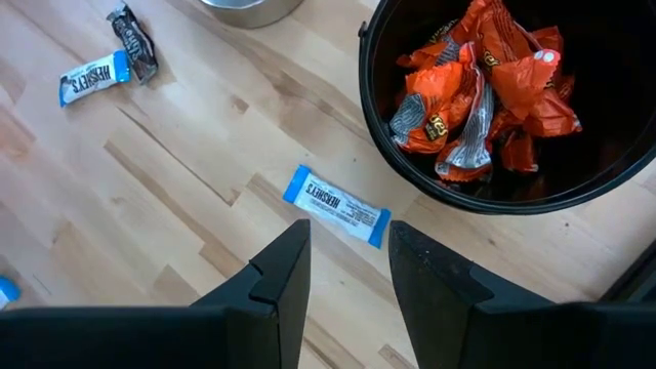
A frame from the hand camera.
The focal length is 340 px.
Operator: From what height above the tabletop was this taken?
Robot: 28.8 cm
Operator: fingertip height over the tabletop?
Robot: 17.9 cm
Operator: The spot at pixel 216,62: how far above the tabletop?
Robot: 0.0 cm
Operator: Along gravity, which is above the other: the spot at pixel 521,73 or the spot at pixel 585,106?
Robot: the spot at pixel 521,73
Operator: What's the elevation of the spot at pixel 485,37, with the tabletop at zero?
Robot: 7.0 cm
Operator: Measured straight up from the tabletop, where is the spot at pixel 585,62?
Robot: 5.5 cm
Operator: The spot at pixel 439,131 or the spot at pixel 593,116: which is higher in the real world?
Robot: the spot at pixel 439,131
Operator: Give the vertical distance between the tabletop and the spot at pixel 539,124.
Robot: 6.8 cm
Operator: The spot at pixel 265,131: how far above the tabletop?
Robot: 0.0 cm
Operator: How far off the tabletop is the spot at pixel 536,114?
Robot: 6.9 cm
